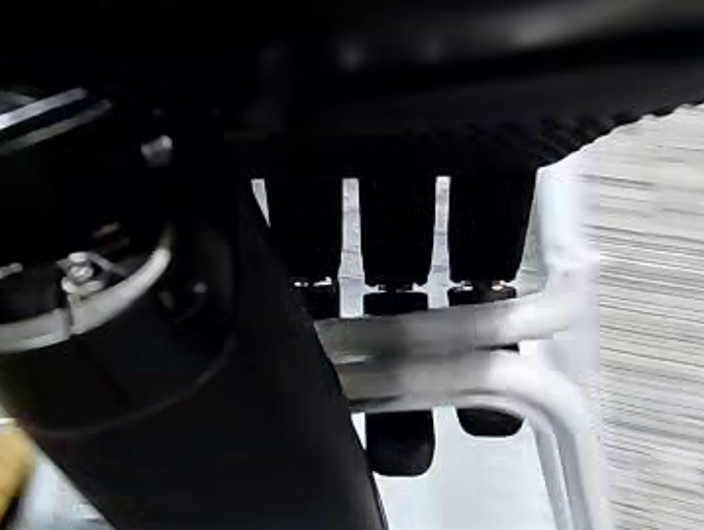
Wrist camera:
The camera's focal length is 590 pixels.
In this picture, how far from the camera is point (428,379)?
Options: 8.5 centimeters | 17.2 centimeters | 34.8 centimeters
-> 8.5 centimeters
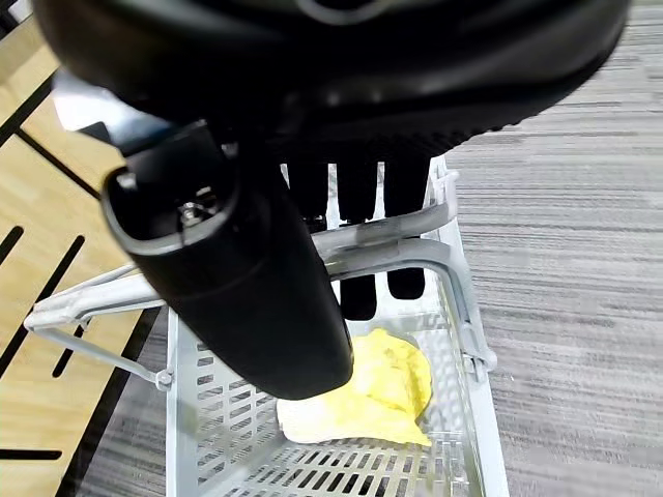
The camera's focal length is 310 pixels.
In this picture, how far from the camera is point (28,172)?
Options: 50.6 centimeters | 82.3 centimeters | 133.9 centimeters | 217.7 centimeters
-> 50.6 centimeters
